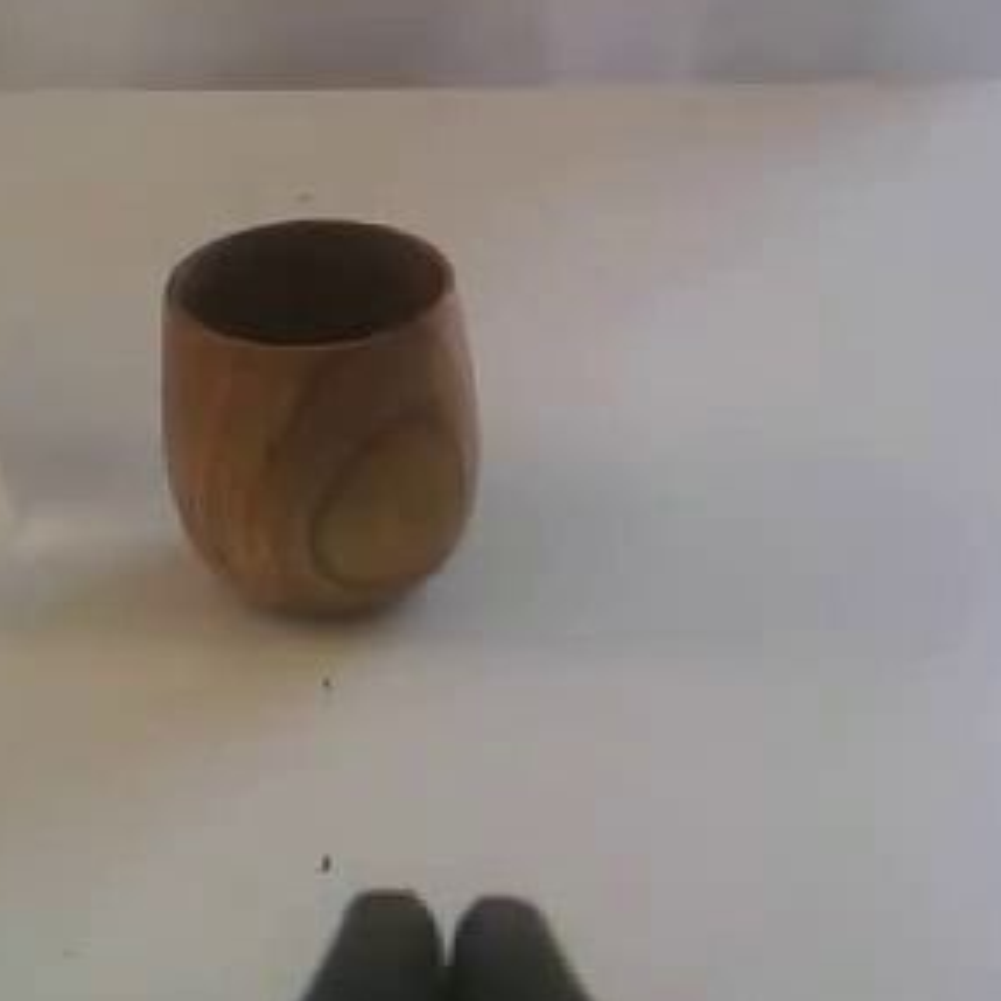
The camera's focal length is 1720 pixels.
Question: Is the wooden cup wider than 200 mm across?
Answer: Nope.

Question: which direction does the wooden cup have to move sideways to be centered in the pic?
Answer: Right.

